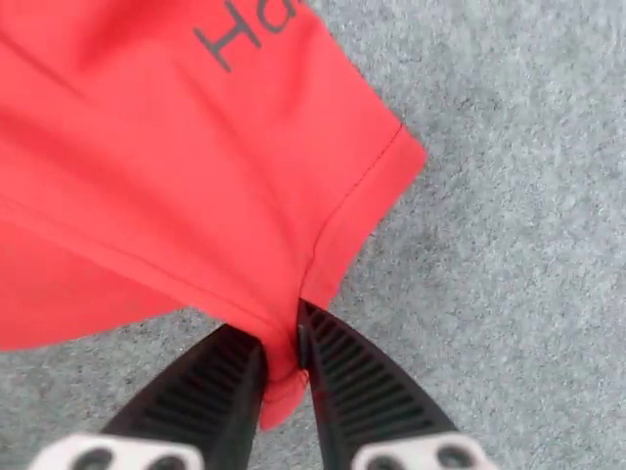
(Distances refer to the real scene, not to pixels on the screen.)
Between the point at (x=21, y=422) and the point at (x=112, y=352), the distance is 0.044 metres.
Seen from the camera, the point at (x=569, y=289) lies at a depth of 0.264 metres.
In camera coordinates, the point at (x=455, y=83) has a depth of 0.203 metres.
